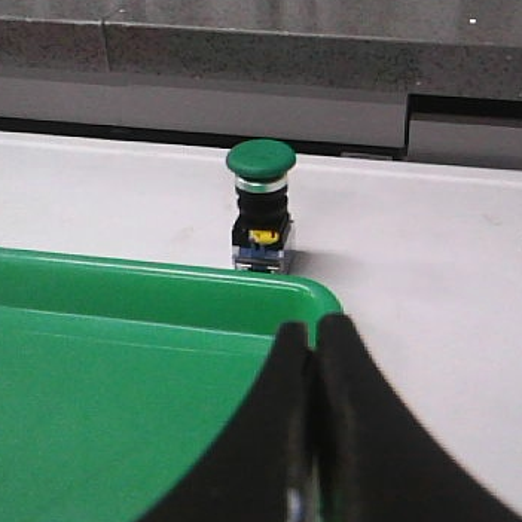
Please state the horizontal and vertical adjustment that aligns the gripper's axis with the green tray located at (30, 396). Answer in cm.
Left: 13.4 cm and down: 14.8 cm
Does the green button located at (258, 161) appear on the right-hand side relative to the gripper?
Nope
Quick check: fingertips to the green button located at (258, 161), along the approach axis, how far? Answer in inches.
10.7 in
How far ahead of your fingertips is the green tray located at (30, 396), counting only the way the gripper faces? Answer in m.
0.188 m
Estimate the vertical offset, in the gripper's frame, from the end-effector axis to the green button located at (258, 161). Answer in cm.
Down: 6.0 cm
